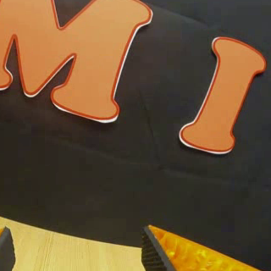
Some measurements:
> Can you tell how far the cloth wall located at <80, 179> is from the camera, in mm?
621 millimetres.
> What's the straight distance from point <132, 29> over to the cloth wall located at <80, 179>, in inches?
15.7 inches.
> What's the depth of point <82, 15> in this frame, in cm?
50.6 centimetres.
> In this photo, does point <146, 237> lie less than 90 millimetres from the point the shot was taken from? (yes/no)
No.
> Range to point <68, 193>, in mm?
632 millimetres.
